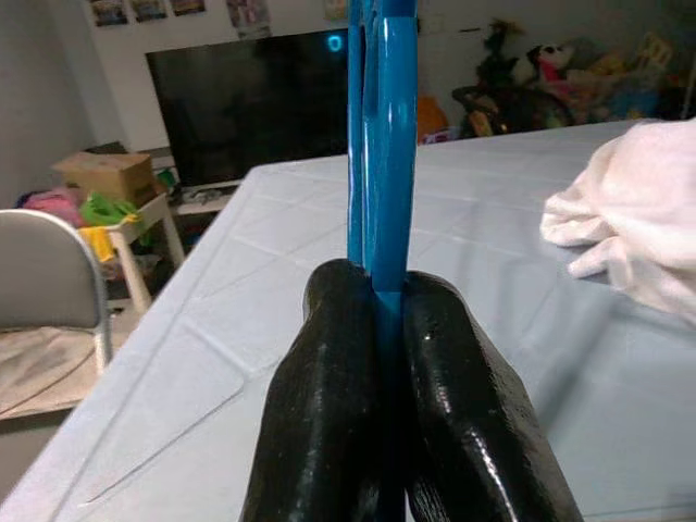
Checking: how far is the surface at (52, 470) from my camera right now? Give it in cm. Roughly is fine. 19
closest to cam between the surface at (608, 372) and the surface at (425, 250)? surface at (608, 372)
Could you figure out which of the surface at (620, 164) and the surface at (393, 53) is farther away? surface at (620, 164)
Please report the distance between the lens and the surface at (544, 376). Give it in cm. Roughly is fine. 22
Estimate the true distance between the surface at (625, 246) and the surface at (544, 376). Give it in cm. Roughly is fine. 12
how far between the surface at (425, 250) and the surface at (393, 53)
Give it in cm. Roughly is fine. 30
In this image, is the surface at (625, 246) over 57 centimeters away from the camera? No.
